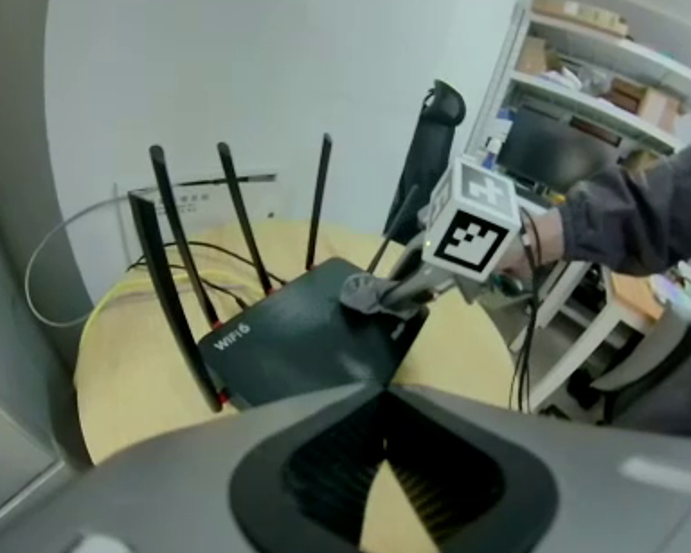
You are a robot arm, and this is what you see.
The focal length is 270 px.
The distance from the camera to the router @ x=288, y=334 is 11 inches.
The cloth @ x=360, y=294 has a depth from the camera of 13 inches.
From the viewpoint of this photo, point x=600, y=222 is 7 inches away.
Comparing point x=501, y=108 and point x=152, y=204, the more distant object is point x=501, y=108.
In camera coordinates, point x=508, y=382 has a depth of 13 inches.
